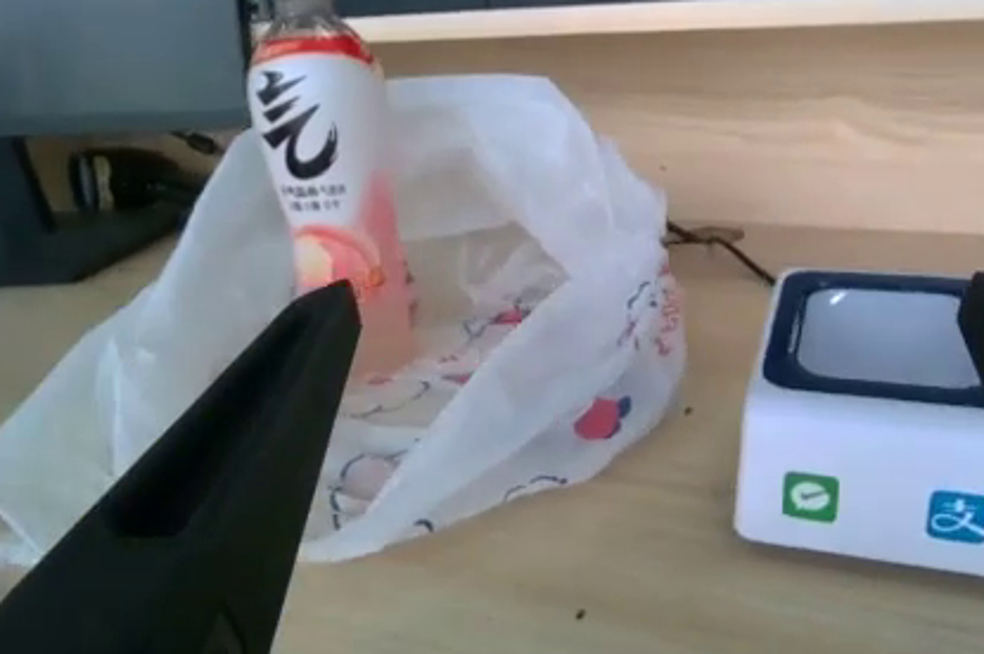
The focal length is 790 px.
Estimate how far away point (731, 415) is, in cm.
37.3
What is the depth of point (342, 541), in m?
0.278
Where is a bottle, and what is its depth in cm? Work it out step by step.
Pixel: (318, 107)
Edge pixels: (274, 177), (386, 158)
Size in pixels = sqrt((386 - 274)^2 + (177 - 158)^2) = 114 px
Physical size: about 5.6 cm
Depth = focal length * physical size / size in pixels = 790 * 5.6 / 114 = 38.8 cm
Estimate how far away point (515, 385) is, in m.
0.323
